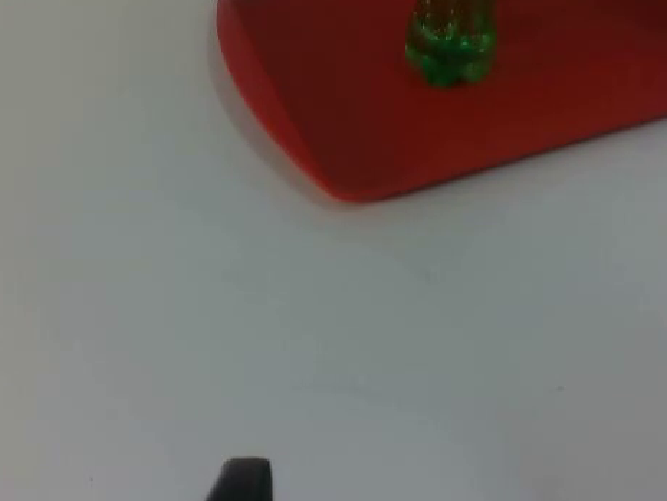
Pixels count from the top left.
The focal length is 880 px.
Compute the norm of the vector from pixel 354,59 to the tray at 578,87. (Unit: centimeters) Round it.
15

As seen in the photo, which lies farther from the camera: the tray at 578,87 or pixel 213,439?
tray at 578,87

Hey, which is nearer the camera, pixel 439,490 or pixel 549,231?
pixel 439,490

distance camera pixel 354,59
(Unit: centimeters) Round it.
63

please estimate depth for pixel 373,363
(Unit: centimeters) Round it.
47

Of the two, pixel 488,111 and pixel 580,435, which is closest to the camera?
pixel 580,435

